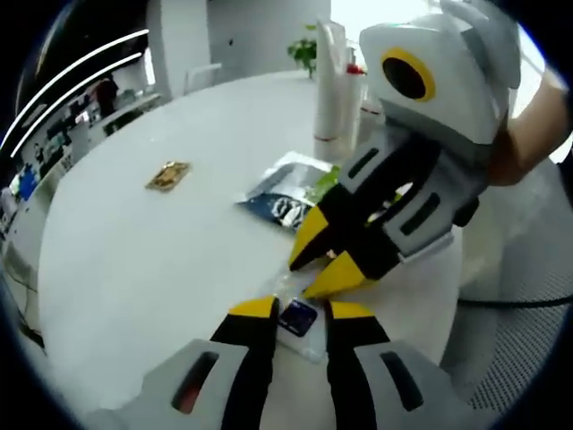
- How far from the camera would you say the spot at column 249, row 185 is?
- ~216 millimetres
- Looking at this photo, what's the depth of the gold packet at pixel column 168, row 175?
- ~239 millimetres
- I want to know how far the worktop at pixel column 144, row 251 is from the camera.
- ~154 millimetres
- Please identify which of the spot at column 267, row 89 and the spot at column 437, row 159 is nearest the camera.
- The spot at column 437, row 159
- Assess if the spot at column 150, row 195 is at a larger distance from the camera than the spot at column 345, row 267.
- Yes
